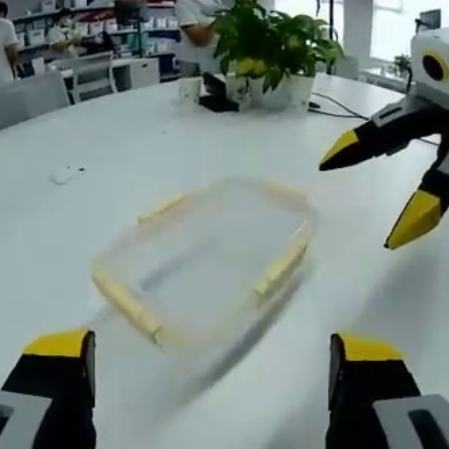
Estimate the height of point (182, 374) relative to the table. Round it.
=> Measured up from the table, point (182, 374) is at 0 inches.
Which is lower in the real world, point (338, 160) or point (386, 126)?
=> Of point (338, 160) and point (386, 126), point (338, 160) is lower.
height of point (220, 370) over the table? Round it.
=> Point (220, 370) is 0 inches above the table.
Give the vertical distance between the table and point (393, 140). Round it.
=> Measured up from the table, point (393, 140) is at 5 inches.
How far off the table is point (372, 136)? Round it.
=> Measured up from the table, point (372, 136) is at 5 inches.
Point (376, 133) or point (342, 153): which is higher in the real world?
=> Of point (376, 133) and point (342, 153), point (376, 133) is higher.
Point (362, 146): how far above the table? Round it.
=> Measured up from the table, point (362, 146) is at 5 inches.
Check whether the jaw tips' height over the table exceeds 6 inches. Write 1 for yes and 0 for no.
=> 0
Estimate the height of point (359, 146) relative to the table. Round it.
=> Relative to the table, the height of point (359, 146) is 5 inches.
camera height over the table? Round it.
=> The camera is 8 inches above the table.
